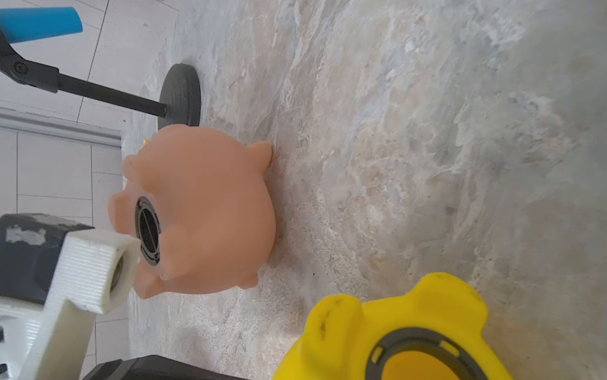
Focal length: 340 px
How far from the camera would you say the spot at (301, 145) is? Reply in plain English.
In this image, the depth of the spot at (301, 145) is roughly 0.27 metres.

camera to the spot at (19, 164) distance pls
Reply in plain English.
The estimated depth of the spot at (19, 164) from the camera is 0.76 metres.

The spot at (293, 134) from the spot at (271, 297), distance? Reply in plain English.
The direct distance between the spot at (293, 134) and the spot at (271, 297) works out to 0.13 metres.

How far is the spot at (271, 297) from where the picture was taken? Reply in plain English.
The range from the camera to the spot at (271, 297) is 0.29 metres.

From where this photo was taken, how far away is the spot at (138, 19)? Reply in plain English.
The picture puts the spot at (138, 19) at a depth of 0.56 metres.

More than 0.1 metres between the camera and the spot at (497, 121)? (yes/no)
Yes

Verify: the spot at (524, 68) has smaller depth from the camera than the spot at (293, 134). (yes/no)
Yes

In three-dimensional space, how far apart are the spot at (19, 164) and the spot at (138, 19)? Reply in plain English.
The spot at (138, 19) lies at a distance from the spot at (19, 164) of about 0.43 metres.

